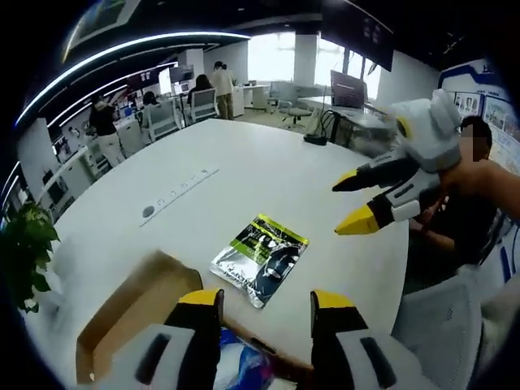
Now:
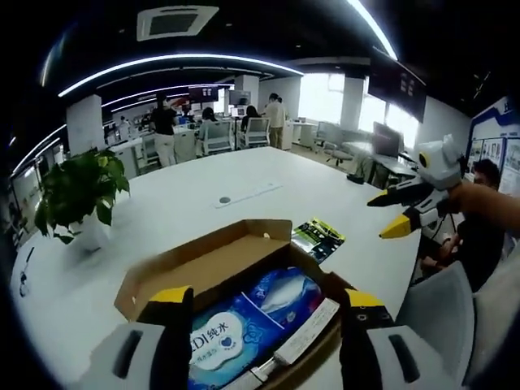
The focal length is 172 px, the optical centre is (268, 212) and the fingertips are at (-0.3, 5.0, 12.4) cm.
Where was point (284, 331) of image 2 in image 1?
out of view
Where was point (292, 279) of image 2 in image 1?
[223, 353]
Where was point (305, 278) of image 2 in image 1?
[243, 347]
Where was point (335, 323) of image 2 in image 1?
out of view
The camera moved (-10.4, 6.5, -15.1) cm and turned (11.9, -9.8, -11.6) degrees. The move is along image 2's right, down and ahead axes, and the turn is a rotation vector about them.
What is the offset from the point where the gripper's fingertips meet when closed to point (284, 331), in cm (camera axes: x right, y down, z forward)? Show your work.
In image 1: out of view, so can't triangulate
Estimated depth ≈ 20.4 cm
Right of the camera ≈ 2.4 cm
Down from the camera ≈ 17.1 cm
Offset = (right, down, depth) - fingertips = (2.4, 17.1, 20.4) - (-0.3, 5.0, 12.4) = (2.7, 12.1, 8.0) cm
Between the fingers? no
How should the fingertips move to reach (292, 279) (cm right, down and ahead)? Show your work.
In image 1: (223, 353)
Lens distortion: too large to triangulate
Estimated depth ≈ 26.8 cm
Right of the camera ≈ 3.9 cm
Down from the camera ≈ 11.2 cm
Offset = (right, down, depth) - fingertips = (3.9, 11.2, 26.8) - (-0.3, 5.0, 12.4) = (4.2, 6.2, 14.4) cm
Between the fingers? no
